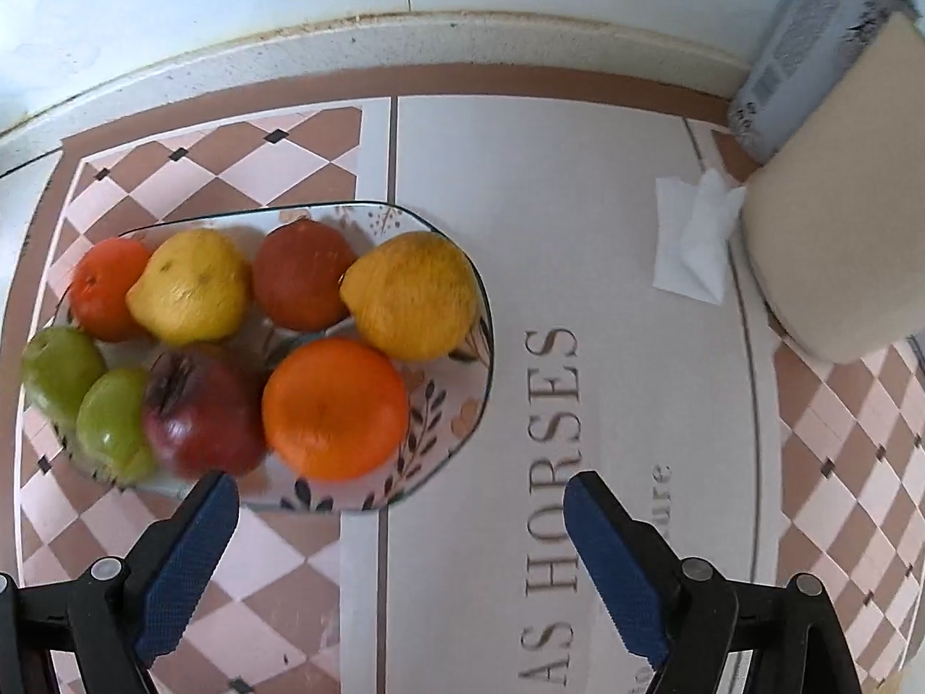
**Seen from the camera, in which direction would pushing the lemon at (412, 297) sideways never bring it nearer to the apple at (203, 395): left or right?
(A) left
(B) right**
(B)

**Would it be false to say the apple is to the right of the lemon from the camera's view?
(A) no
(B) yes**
(B)

